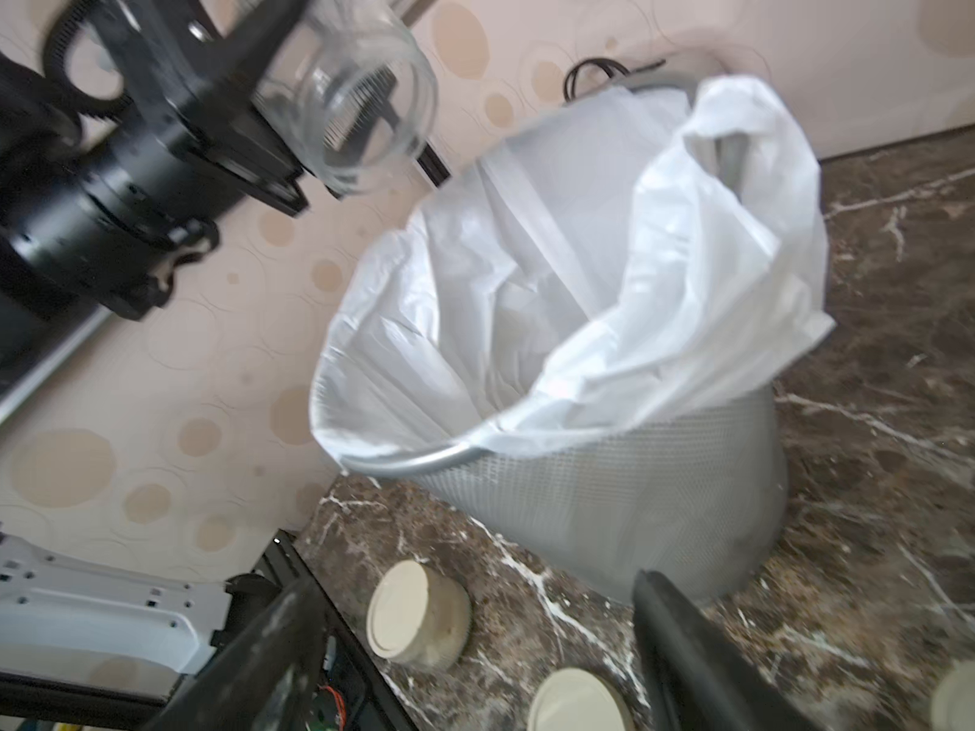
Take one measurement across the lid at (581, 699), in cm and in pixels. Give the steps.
Actual size ≈ 7.0 cm
Endpoints: (533, 699), (621, 699)
Apparent size = 621 - 533 = 88 px
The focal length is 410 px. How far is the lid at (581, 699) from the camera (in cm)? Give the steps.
Depth = focal length * actual size / apparent size = 410 * 7.0 / 88 = 32.6 cm
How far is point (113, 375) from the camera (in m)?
0.594
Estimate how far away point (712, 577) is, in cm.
28.4
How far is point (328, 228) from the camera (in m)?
0.779
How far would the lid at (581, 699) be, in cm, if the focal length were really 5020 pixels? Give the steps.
Depth = focal length * actual size / apparent size = 5020 * 7.0 / 88 = 399.3 cm
